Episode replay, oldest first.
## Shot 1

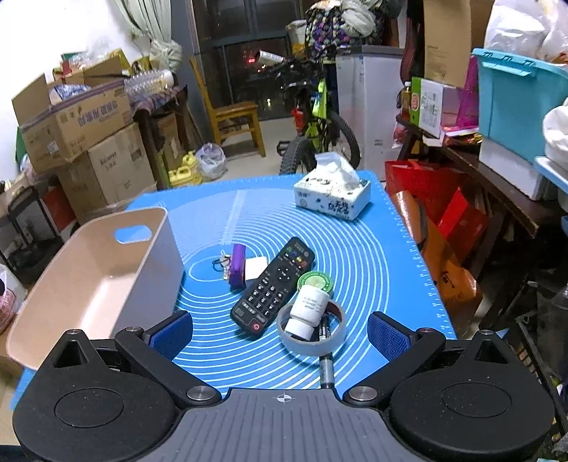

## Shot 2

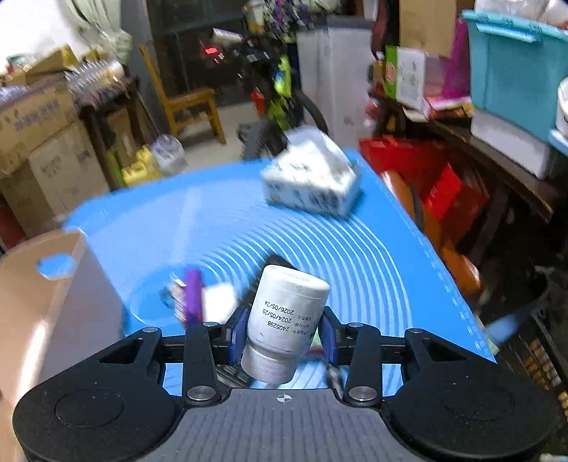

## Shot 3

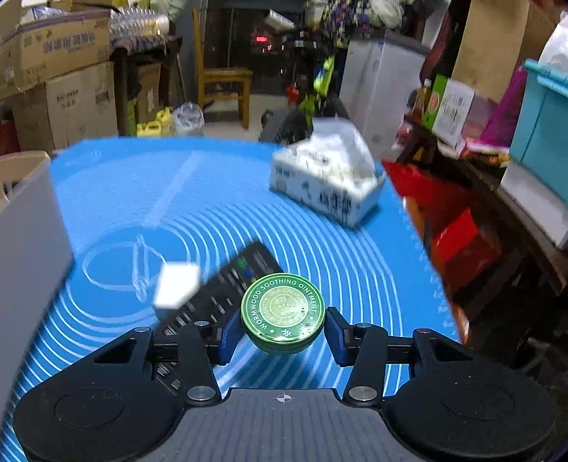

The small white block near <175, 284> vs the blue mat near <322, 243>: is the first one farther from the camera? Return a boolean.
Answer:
false
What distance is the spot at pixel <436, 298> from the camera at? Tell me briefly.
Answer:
253mm or so.
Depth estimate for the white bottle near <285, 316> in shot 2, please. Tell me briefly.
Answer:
Roughly 109mm from the viewpoint.
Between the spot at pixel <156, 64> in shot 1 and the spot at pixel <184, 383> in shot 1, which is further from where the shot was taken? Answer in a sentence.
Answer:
The spot at pixel <156, 64> in shot 1 is the more distant one.
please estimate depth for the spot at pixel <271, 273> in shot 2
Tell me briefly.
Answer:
About 115mm.
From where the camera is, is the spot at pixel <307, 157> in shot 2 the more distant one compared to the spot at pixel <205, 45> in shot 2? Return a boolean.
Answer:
false
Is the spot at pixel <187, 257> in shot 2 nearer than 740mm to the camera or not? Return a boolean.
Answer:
true
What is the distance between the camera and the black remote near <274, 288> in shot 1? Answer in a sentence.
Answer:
That's 365mm.
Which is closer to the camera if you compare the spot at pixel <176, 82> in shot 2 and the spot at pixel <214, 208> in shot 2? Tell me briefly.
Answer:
the spot at pixel <214, 208> in shot 2
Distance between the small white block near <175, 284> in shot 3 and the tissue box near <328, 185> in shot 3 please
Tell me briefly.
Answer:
Around 205mm, point to point.
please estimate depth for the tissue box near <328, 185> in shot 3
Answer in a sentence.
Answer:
Its depth is about 321mm.
